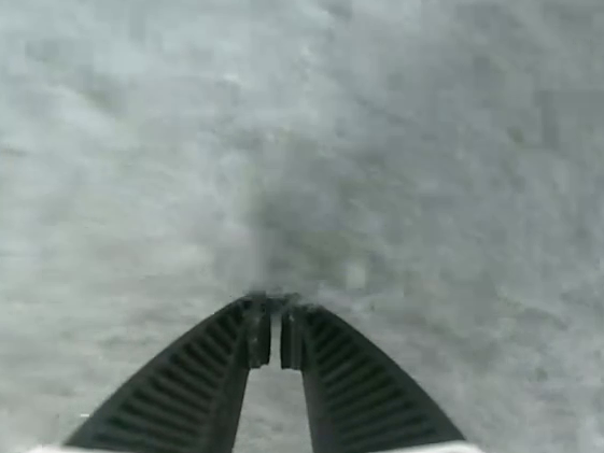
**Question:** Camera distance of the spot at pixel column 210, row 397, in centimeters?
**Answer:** 9.1 centimeters

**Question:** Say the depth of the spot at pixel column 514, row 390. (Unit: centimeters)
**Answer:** 13.4 centimeters

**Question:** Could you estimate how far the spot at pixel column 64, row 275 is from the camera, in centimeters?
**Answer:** 11.9 centimeters

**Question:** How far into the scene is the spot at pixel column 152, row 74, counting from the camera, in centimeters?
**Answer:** 10.3 centimeters

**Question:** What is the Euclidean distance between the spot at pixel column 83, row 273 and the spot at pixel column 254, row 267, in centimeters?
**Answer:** 4.1 centimeters

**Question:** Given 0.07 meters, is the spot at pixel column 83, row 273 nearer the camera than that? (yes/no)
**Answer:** no

